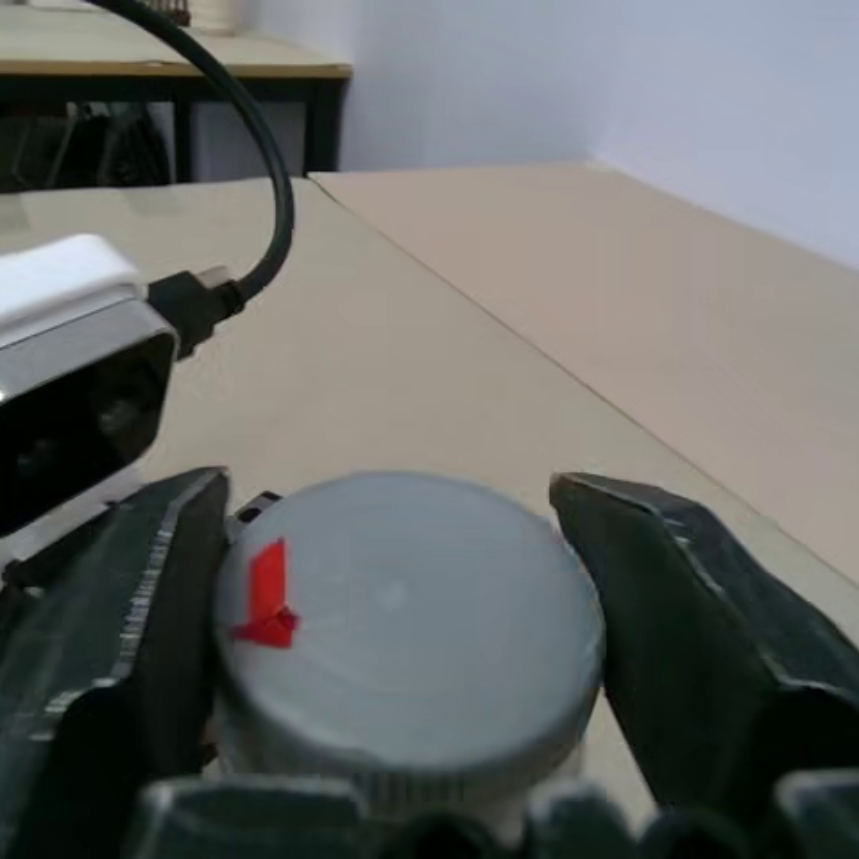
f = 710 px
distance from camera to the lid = 78 millimeters.
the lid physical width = 43 millimeters.
